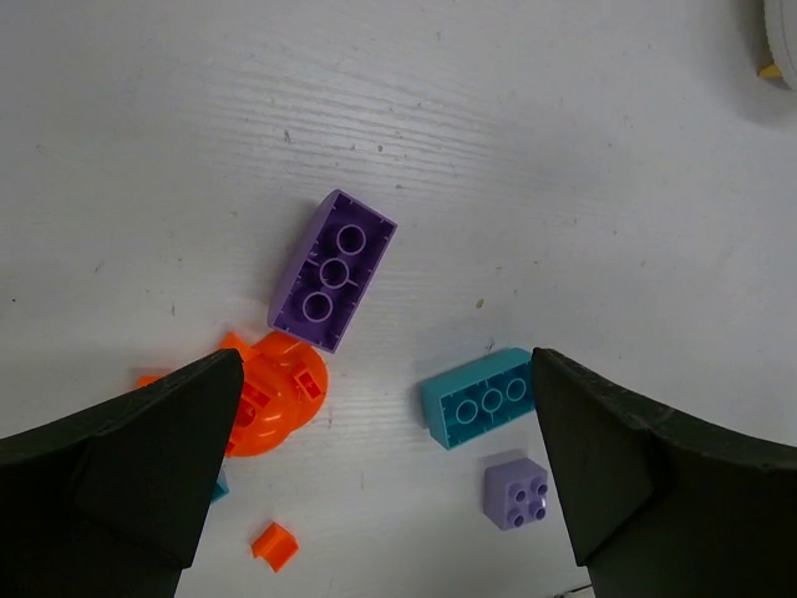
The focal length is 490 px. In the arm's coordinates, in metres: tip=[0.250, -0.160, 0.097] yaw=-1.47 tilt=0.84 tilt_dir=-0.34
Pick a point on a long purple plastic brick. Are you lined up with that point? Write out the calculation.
Long purple plastic brick: pixel (328, 274)
Where the gripper would land if it went straight down: (320, 323)
Error right in the picture ≈ 0.005 m
Error up in the picture ≈ 0.021 m
Picture right, in the arm's axes = (cos(yaw), sin(yaw)) = (cos(-1.47), sin(-1.47)) = (0.101, -0.995)
Picture up, in the arm's axes = (-sin(yaw), cos(yaw)) = (0.995, 0.101)
Move = error right · picture right + error up · picture up = 0.005 · (0.101, -0.995) + 0.021 · (0.995, 0.101) = (0.021, -0.003) m
Goal = tip + move = (0.250, -0.160) + (0.021, -0.003) = (0.271, -0.163) m
Length of the move = √(0.021² + (-0.003)²) = 0.021 m
Lined up (within 0.02 m)? 0.021 ≥ 0.02, so no
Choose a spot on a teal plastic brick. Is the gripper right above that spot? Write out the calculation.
Teal plastic brick: pixel (477, 398)
Where the gripper would land if it went straight down: (320, 323)
Error right in the picture ≈ 0.084 m
Error up in the picture ≈ -0.048 m
Picture right, in the arm's axes = (cos(yaw), sin(yaw)) = (cos(-1.47), sin(-1.47)) = (0.101, -0.995)
Picture up, in the arm's axes = (-sin(yaw), cos(yaw)) = (0.995, 0.101)
Move = error right · picture right + error up · picture up = 0.084 · (0.101, -0.995) + (-0.048) · (0.995, 0.101) = (-0.039, -0.088) m
Goal = tip + move = (0.250, -0.160) + (-0.039, -0.088) = (0.211, -0.248) m
Length of the move = √((-0.039)² + (-0.088)²) = 0.096 m
Lined up (within 0.02 m)? 0.096 ≥ 0.02, so no
